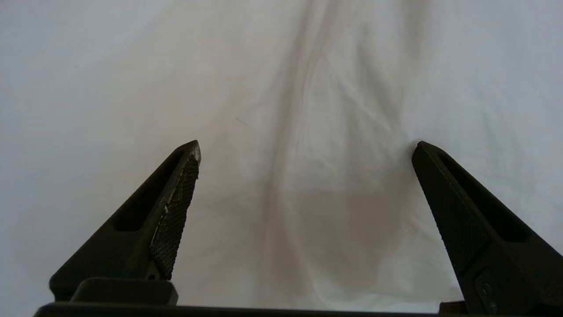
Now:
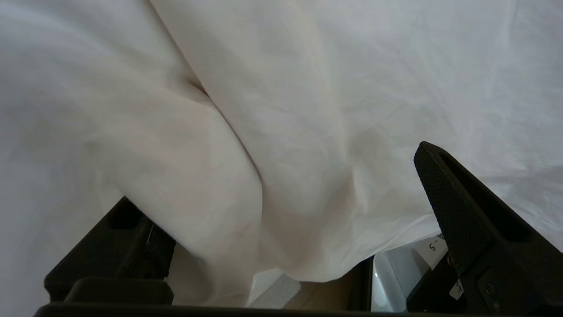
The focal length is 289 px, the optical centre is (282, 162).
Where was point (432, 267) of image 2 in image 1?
out of view
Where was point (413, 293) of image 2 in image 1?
out of view
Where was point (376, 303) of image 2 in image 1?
out of view
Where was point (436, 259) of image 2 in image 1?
out of view
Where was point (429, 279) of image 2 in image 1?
out of view
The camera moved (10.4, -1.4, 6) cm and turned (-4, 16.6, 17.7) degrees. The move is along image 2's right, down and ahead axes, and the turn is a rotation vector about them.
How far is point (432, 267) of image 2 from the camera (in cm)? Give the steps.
In image 1: out of view, so can't triangulate
Estimated depth: about 49.8 cm
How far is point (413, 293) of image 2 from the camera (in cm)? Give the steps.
In image 1: out of view, so can't triangulate
Estimated depth: about 48.9 cm
